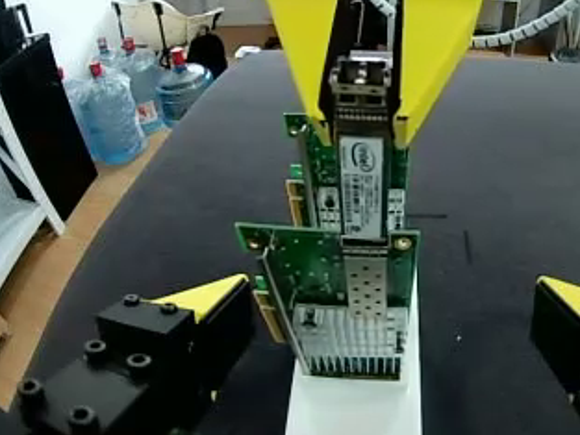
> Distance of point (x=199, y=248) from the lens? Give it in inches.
It's 13.4 inches away.
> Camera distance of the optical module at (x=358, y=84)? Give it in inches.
Approximately 4.0 inches.
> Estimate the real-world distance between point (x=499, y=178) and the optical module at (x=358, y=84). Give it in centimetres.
Estimated: 30.5 centimetres.
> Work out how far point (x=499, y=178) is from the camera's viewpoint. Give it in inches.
13.5 inches, roughly.
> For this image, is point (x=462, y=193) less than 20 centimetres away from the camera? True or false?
false
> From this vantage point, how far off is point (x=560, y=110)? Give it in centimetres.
The camera is 41.3 centimetres from point (x=560, y=110).
